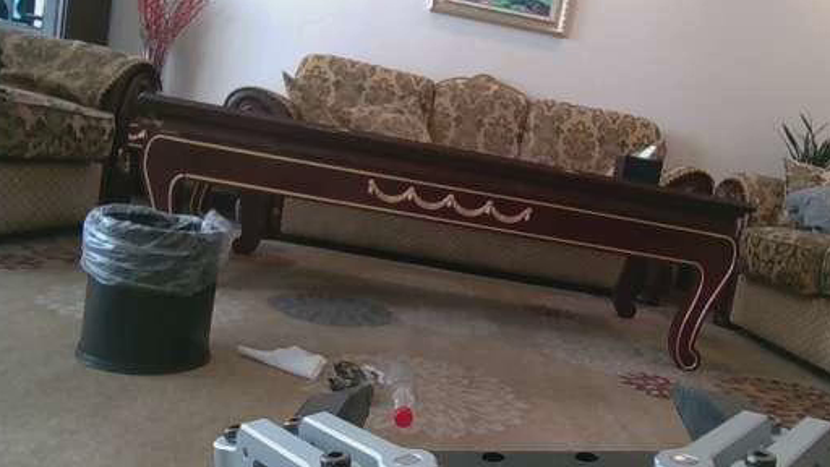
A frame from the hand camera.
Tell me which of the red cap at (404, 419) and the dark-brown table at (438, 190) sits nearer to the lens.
red cap
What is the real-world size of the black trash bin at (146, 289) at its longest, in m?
0.311
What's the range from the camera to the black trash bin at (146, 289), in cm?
108.4
